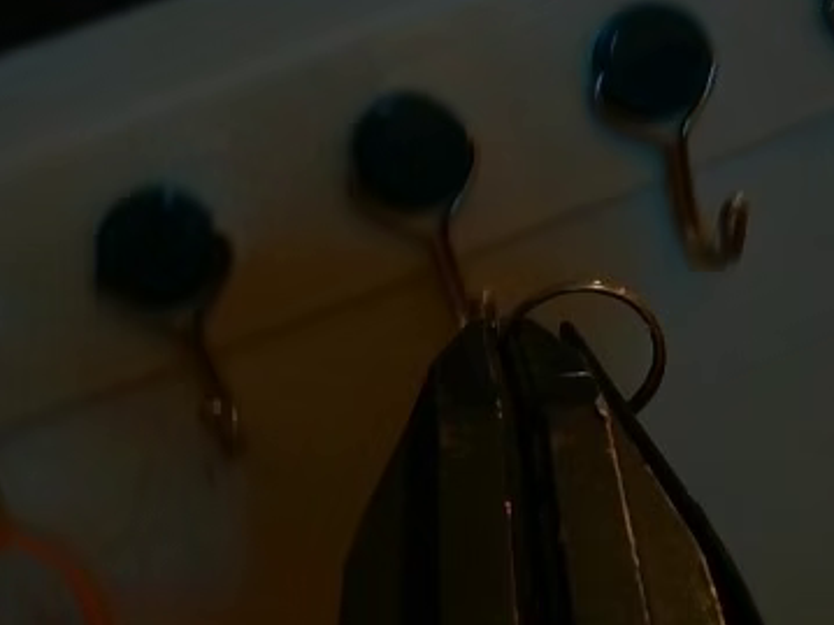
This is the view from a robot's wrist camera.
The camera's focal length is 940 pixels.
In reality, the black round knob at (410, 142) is 2 centimeters wide.
